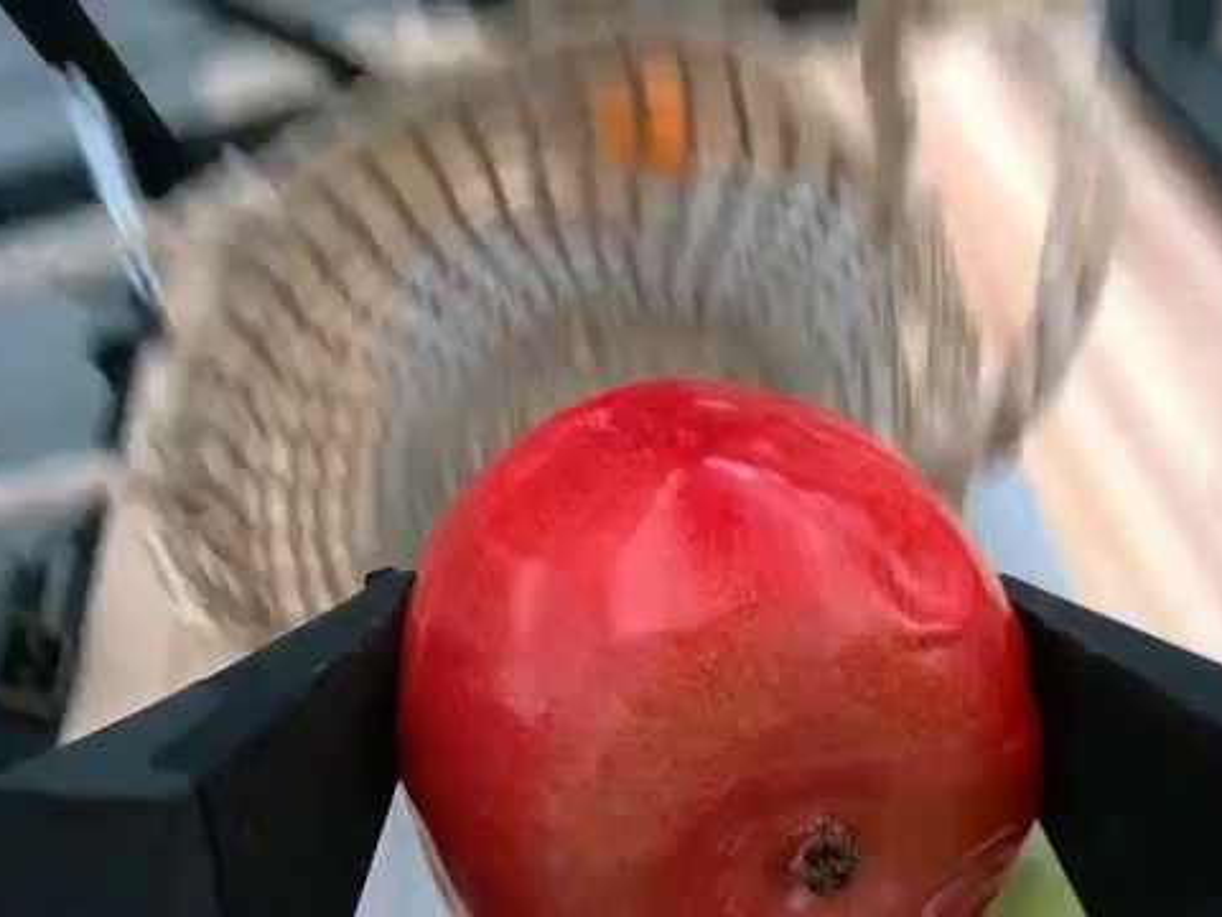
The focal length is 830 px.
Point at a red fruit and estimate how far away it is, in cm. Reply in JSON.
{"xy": [714, 666], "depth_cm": 7.4}
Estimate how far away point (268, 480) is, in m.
0.385
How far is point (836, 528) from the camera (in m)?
0.081
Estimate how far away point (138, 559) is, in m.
0.487
